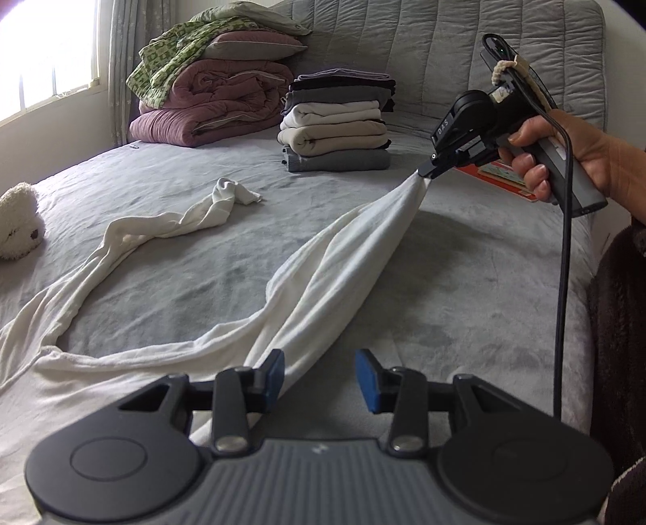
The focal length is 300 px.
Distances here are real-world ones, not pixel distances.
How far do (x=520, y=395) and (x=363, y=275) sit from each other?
142 mm

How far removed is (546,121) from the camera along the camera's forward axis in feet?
0.56

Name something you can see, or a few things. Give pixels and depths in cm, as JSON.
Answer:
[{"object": "grey bed", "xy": [202, 259], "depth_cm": 28.8}, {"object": "white long-sleeved garment", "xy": [323, 275], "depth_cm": 21.3}]

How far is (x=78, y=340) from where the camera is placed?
191mm

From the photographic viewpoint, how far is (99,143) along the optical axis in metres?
1.64

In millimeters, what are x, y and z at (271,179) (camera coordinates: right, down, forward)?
(-81, -180, 490)

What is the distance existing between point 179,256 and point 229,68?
35.45 inches

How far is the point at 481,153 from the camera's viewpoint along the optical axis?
0.27m

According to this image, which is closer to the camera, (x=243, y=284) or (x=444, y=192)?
(x=243, y=284)

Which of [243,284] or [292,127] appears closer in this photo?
[243,284]

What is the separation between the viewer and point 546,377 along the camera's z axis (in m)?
0.17

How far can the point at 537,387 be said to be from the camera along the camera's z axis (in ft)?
0.52

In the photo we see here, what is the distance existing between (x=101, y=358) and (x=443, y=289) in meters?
0.28

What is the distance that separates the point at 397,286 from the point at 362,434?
5.42 inches

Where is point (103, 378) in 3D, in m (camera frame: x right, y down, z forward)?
(-0.149, 0.065, 0.162)

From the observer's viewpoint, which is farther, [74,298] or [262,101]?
[262,101]

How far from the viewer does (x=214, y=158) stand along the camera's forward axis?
0.64 metres

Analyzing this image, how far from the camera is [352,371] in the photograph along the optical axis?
18.2 cm
